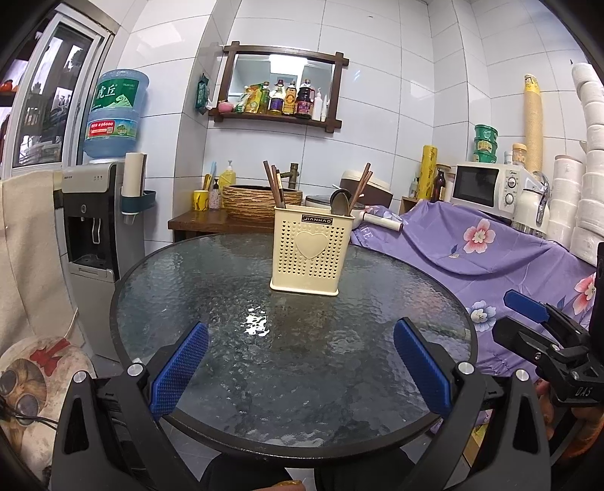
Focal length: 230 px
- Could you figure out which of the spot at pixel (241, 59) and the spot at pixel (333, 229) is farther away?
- It would be the spot at pixel (241, 59).
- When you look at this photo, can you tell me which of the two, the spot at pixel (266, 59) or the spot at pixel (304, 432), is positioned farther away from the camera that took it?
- The spot at pixel (266, 59) is the farther one.
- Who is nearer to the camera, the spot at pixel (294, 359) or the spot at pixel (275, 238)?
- The spot at pixel (294, 359), I think.
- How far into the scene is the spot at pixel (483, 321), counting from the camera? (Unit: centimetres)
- Its depth is about 57.4 centimeters.
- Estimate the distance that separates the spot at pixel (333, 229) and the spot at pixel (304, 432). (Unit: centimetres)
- It's about 31.6 centimeters.
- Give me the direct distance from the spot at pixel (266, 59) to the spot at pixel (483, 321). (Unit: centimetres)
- Just about 172.2 centimeters.
